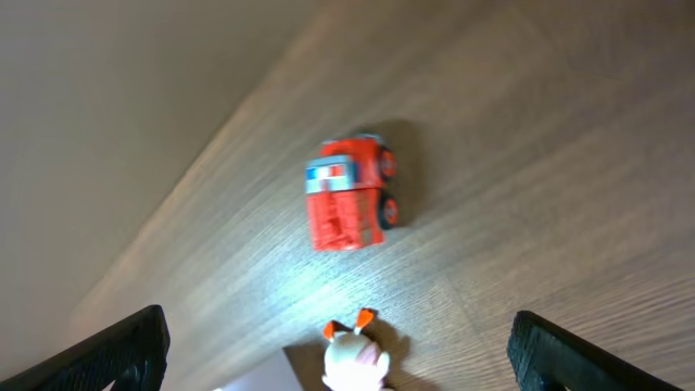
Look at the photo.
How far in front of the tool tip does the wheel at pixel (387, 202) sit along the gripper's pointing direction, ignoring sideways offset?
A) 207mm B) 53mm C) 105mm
A

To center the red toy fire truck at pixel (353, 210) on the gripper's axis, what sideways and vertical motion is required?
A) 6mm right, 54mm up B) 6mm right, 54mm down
B

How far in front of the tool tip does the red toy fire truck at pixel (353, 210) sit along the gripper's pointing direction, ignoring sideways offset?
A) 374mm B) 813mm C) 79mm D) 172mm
D

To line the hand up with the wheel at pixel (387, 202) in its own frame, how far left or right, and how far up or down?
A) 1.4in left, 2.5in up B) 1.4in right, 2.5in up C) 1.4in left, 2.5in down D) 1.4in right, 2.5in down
D

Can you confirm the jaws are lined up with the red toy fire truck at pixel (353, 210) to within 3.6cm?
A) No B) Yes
A

